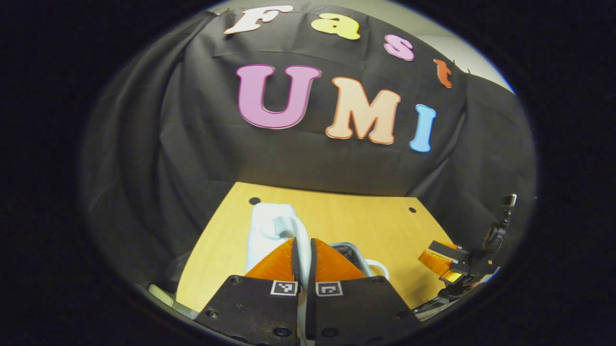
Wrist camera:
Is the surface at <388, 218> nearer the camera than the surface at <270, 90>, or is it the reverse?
surface at <270, 90>
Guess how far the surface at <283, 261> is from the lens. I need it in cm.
9.2
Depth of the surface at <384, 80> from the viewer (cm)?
46.1
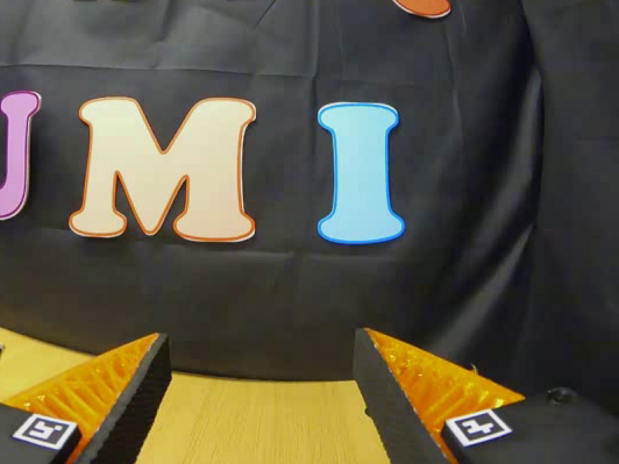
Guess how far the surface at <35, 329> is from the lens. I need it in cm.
66.9
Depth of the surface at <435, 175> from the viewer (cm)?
78.2
